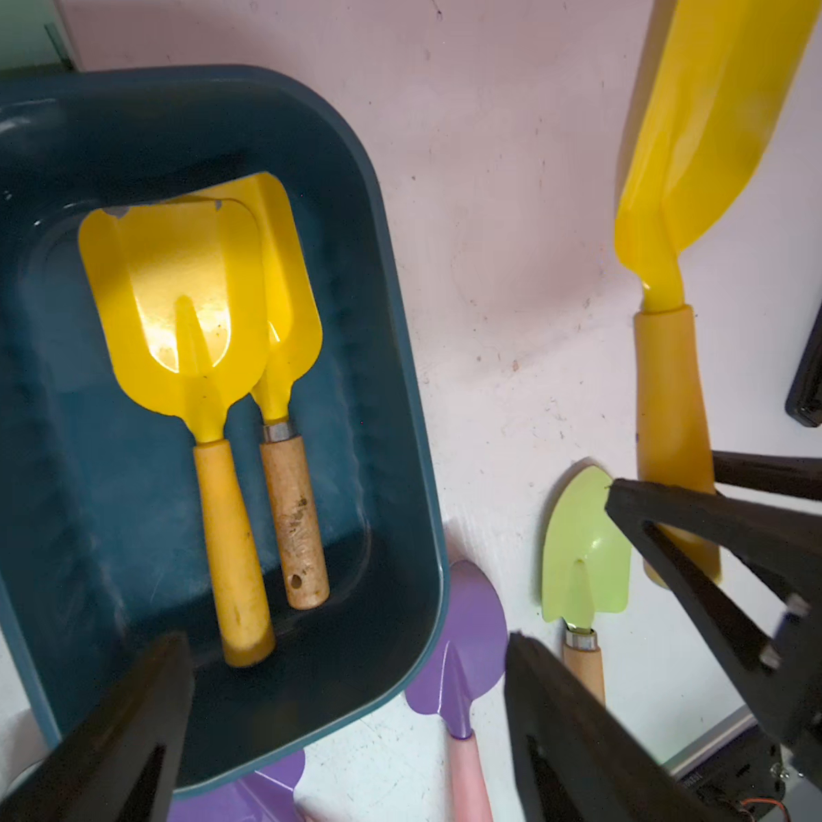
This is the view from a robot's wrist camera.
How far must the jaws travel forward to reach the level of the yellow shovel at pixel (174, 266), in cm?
13.2
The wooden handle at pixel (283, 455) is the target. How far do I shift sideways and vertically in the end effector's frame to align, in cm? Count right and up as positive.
-2.8, -3.0
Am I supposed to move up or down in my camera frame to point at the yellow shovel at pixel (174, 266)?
up
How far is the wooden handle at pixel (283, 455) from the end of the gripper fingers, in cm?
12.8
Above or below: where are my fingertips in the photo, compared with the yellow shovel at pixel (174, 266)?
below
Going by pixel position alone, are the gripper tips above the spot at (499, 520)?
no
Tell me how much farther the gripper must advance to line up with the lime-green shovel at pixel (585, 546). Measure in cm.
17.0
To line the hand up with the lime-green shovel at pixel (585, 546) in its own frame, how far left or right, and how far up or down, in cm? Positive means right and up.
16.1, -12.9
